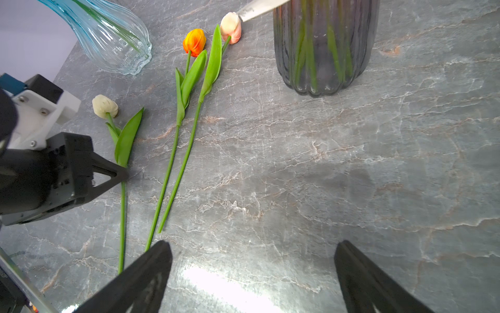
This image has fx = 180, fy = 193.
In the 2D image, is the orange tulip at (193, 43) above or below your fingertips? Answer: The orange tulip at (193, 43) appears above the fingertips in the 2D image.
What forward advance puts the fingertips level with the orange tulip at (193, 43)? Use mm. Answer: Approx. 274 millimetres.
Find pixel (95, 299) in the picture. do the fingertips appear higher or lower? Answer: The fingertips are higher in the picture.
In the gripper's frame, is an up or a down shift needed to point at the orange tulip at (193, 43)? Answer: Move up.
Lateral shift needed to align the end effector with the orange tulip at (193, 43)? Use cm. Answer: For the orange tulip at (193, 43): 10.0 centimetres left.
